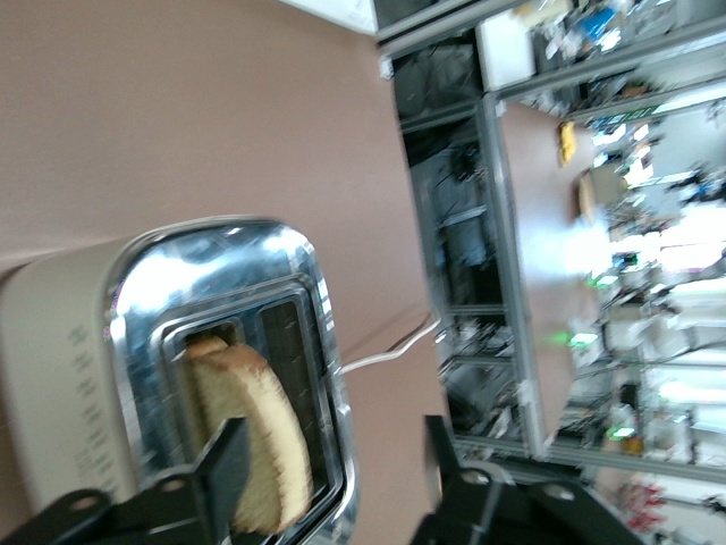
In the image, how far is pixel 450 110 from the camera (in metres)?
1.334

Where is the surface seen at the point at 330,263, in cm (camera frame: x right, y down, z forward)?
(-4.7, -1.4, 59.3)

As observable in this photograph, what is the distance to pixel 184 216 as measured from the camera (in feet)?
1.371

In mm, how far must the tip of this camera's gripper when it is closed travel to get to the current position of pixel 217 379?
81

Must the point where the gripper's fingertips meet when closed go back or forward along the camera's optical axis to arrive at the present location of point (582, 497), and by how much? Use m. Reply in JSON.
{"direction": "back", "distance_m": 0.062}

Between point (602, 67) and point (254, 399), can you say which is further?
point (602, 67)

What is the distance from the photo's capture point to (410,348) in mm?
746

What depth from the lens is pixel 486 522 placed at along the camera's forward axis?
0.303 ft

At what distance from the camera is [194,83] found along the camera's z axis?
1.442 ft

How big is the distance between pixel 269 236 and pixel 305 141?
1.095 ft

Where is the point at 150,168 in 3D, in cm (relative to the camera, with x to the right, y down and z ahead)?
(-19.5, -9.5, 39.4)

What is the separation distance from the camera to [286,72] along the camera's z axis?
550mm

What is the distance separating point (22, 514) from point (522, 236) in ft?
4.347

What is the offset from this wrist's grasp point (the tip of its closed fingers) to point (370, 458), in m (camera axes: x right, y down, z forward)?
(0.017, 0.206, 0.468)

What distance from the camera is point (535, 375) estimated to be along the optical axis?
1.383 metres

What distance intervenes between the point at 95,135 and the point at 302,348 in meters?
0.251

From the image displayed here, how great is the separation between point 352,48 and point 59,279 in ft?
1.913

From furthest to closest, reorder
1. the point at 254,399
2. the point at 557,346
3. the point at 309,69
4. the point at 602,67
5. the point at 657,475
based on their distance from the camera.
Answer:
1. the point at 557,346
2. the point at 657,475
3. the point at 602,67
4. the point at 309,69
5. the point at 254,399

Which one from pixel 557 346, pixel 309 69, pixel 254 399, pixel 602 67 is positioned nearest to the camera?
pixel 254 399

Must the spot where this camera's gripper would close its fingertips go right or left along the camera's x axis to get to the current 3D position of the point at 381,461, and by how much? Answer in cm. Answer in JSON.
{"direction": "right", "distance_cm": 3.5}

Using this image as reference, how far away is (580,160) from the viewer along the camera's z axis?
232.5 centimetres

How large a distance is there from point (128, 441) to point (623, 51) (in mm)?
1290

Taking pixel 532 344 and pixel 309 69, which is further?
pixel 532 344

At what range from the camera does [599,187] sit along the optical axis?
7.724 feet

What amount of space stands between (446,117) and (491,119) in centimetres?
14.7

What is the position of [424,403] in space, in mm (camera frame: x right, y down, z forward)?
(104, 227, 771)

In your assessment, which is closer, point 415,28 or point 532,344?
point 415,28
